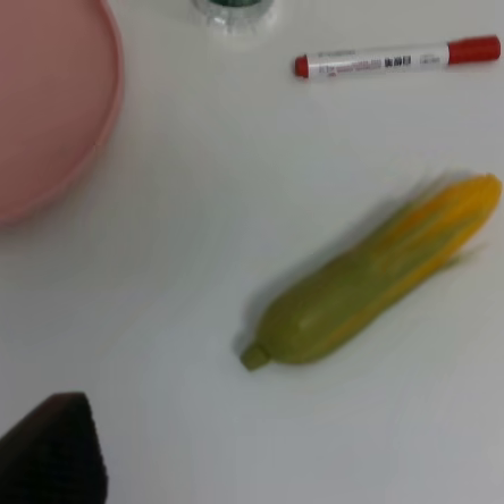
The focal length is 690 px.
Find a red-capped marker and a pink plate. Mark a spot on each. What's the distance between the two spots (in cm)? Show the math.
Red-capped marker: pixel (470, 50), depth ≈ 50.7 cm
Pink plate: pixel (36, 78), depth ≈ 45.1 cm
Offset across the image ≈ 29.5 cm
Depth offset = 50.7 − 45.1 = 5.6 cm
Total distance = √(offset across the image² + depth offset²) = √(29.5² + 5.6²) = 30.0 cm
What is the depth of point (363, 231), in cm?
47.0
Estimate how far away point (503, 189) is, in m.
0.492
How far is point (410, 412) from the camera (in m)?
0.438
